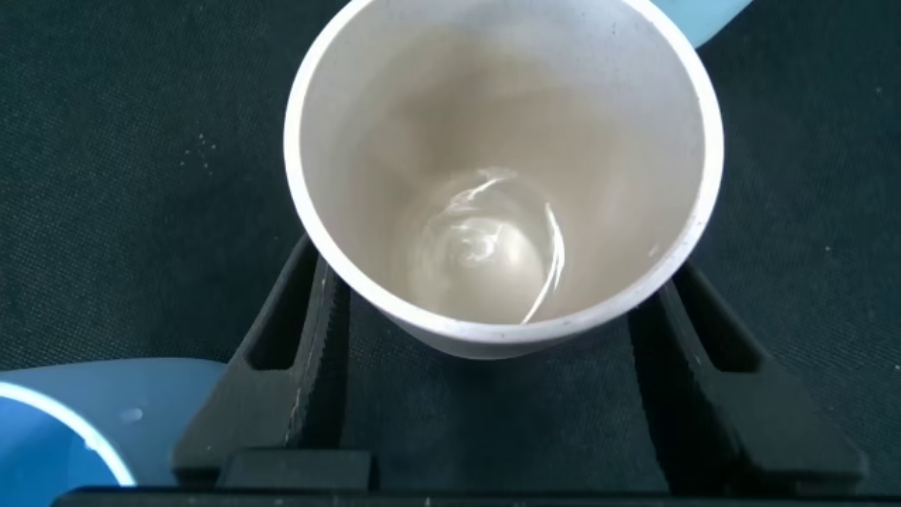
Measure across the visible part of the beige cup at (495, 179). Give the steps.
Real size ≈ 7.7 cm
Opposite edges: (289, 179), (720, 179)
Size in pixels = 720 − 289 = 431 px
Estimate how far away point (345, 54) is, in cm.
9.8
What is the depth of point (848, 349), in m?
0.180
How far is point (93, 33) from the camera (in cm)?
20.2
